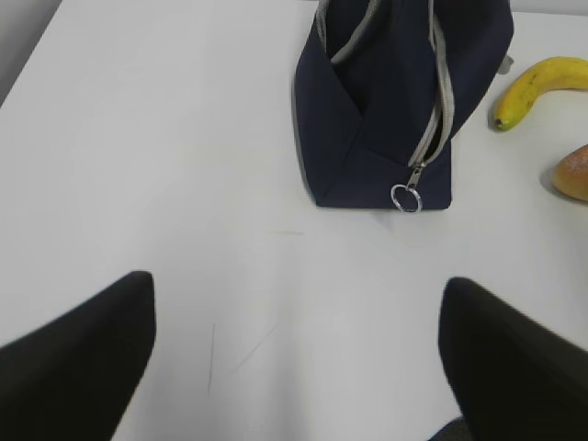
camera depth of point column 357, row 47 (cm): 37
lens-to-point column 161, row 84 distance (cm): 50
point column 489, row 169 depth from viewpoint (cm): 45
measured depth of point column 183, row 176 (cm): 43
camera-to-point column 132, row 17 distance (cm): 56
